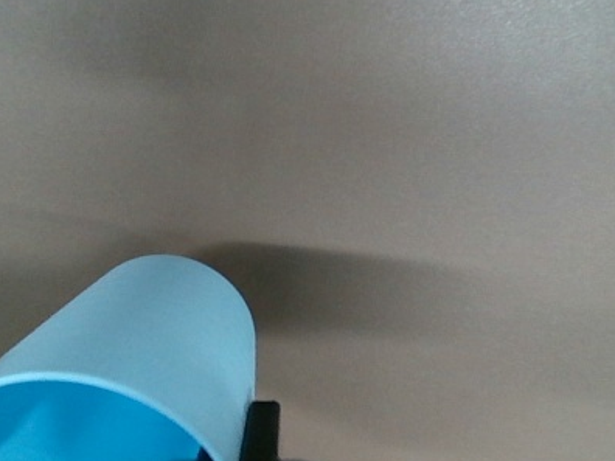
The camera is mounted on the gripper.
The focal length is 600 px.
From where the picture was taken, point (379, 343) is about 0.222 metres away.
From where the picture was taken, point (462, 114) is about 0.189 metres away.
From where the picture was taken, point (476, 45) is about 0.181 metres away.
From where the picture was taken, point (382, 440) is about 0.237 metres away.
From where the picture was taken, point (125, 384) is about 0.122 metres away.
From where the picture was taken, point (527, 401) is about 0.227 metres away.
